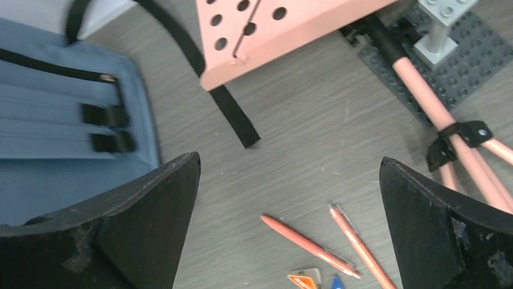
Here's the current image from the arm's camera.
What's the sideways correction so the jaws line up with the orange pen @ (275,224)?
left by 0.022 m
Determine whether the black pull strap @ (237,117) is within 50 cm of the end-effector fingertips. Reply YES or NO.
YES
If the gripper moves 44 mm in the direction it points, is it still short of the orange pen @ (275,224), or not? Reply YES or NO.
YES
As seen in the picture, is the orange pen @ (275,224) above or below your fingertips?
below
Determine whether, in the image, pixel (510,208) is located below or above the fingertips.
below
